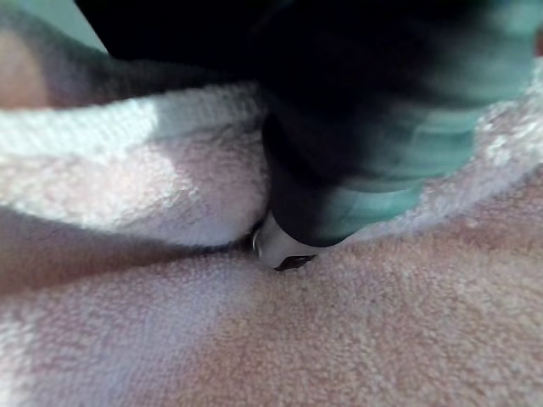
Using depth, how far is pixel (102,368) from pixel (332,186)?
3.6 in

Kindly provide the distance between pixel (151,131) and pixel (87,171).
1.0 in

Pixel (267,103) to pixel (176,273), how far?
2.5 in

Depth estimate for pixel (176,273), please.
3.4 in

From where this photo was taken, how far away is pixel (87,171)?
3.3 in

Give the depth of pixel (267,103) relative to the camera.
2.9 in

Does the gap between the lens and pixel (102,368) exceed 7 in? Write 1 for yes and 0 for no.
0

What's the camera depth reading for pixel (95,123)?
3.1 in

